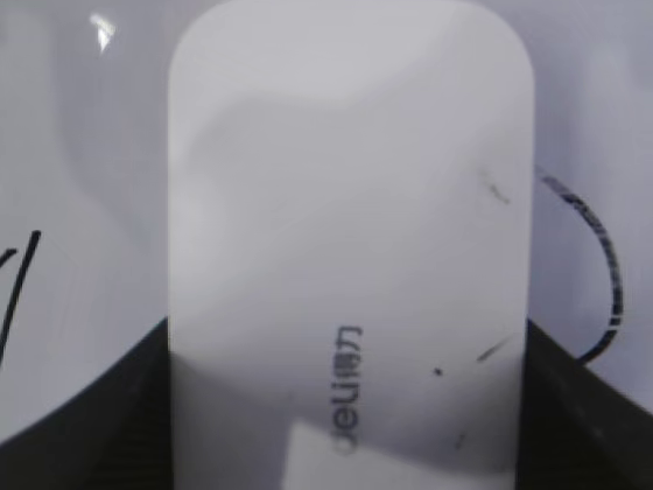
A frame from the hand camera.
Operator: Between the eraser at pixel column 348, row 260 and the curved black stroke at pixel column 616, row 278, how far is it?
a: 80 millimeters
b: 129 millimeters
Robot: a
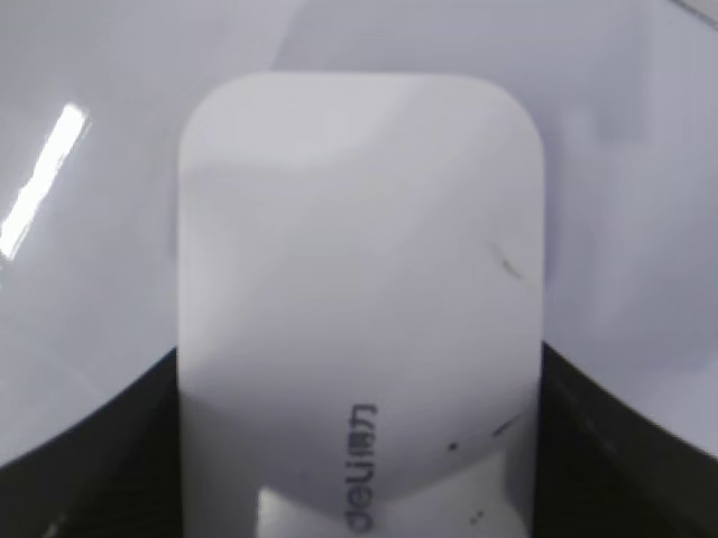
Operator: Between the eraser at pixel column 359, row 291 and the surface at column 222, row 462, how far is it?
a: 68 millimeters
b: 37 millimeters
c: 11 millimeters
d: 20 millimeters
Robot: b
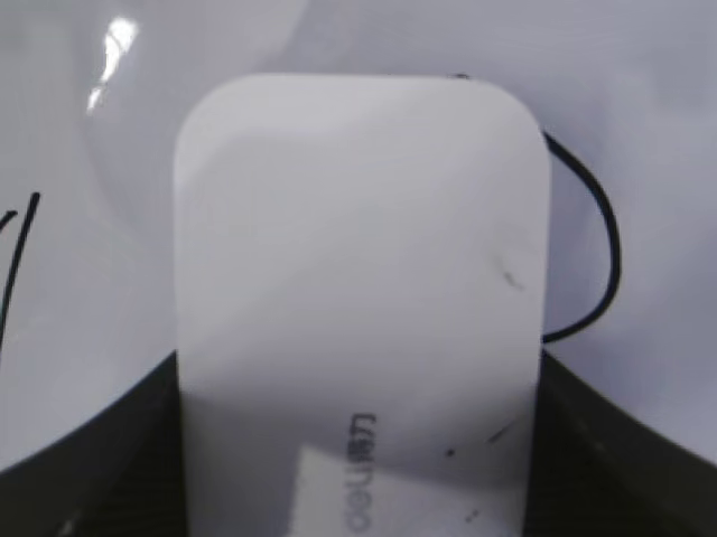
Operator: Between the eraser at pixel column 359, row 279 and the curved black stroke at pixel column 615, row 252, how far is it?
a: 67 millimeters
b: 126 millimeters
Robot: a
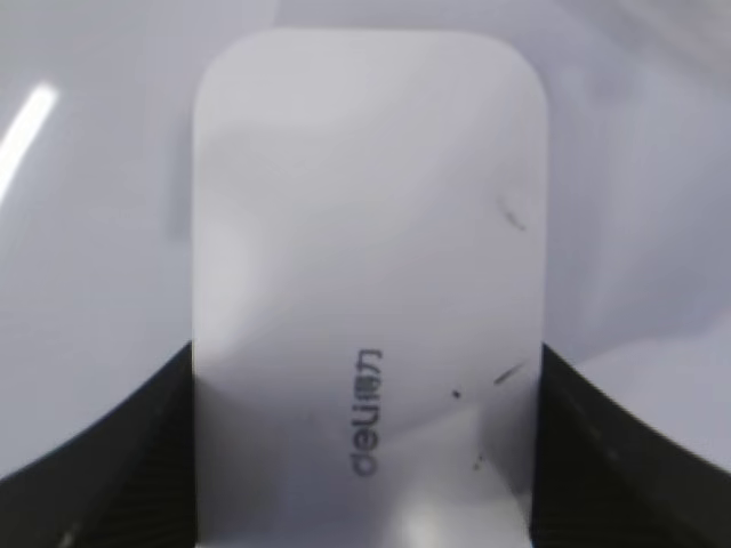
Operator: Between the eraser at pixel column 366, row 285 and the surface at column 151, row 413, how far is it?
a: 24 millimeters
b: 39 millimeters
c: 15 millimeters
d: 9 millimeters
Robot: b
